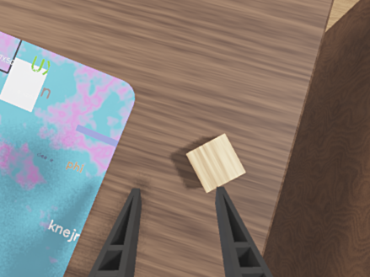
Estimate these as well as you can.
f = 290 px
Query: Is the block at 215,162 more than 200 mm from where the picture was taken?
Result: nope
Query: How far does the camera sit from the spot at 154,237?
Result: about 200 mm
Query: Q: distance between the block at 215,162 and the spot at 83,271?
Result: about 124 mm
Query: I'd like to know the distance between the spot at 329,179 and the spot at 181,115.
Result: about 166 mm
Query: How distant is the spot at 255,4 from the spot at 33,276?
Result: about 251 mm
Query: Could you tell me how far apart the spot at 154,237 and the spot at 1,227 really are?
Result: about 112 mm
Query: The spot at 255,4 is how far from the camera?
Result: about 203 mm
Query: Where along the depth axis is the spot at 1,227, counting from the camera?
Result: about 206 mm
